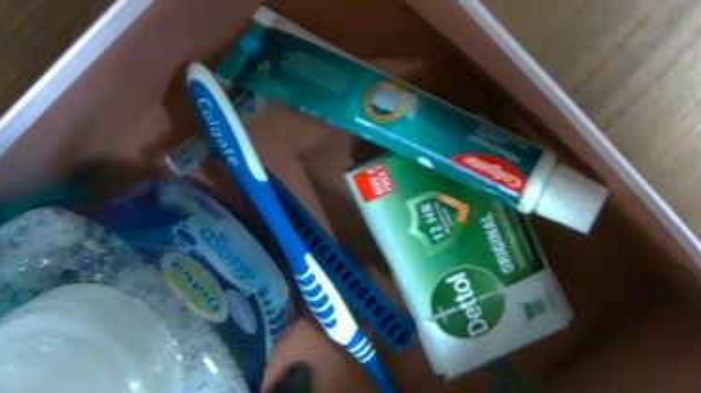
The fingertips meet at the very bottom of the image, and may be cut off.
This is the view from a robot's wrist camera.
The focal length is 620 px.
Q: How big is the sideways gap from the hand to the green-and-white plastic toothpaste tube @ (282, 63), and which way, in inches? Roughly is fine.
A: left: 2
Q: From the tips of the fingers, how far forward along the approach axis is the green-and-white plastic toothpaste tube @ (282, 63), in inches? Roughly is fine. Leave out the unit.
A: 6
Q: What is the fingertip distance to the green packet @ (488, 305), in inches? Roughly is fine. Leave out the unit.
A: 5
Q: Which vertical adjustment, up or down in the camera picture, aims the jaws straight at the green-and-white plastic toothpaste tube @ (282, 63)?
A: up
